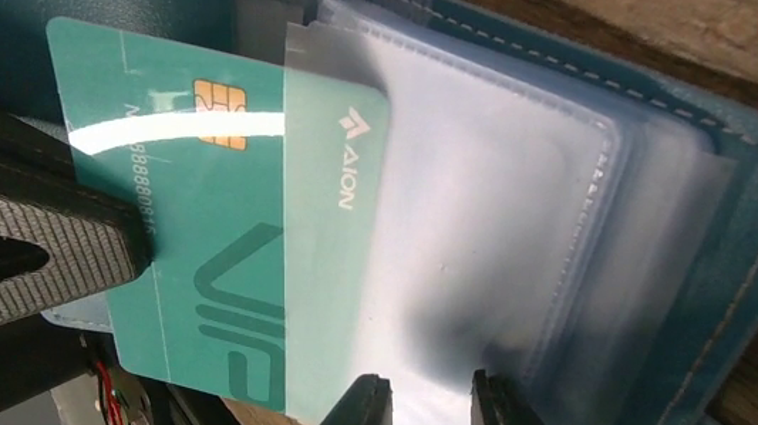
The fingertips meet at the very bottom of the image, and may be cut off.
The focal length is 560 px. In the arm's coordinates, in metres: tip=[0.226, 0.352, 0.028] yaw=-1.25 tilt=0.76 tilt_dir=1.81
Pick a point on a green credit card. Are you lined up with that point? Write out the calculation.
Green credit card: at (248, 161)
Going straight down, the gripper lands at: (450, 394)
Gap right in the picture ≈ -0.031 m
Gap up in the picture ≈ 0.041 m
Picture right, in the arm's axes = (cos(yaw), sin(yaw)) = (cos(-1.25), sin(-1.25)) = (0.315, -0.949)
Picture up, in the arm's axes = (-sin(yaw), cos(yaw)) = (0.949, 0.315)
Move = gap right × picture right + gap up × picture up = -0.031 × (0.315, -0.949) + 0.041 × (0.949, 0.315) = (0.029, 0.042) m
Target = tip + move = (0.226, 0.352) + (0.029, 0.042) = (0.255, 0.394) m
Length of the move = √(0.029² + 0.042²) = 0.051 m
Lined up (within 0.02 m)? 0.051 ≥ 0.02, so no
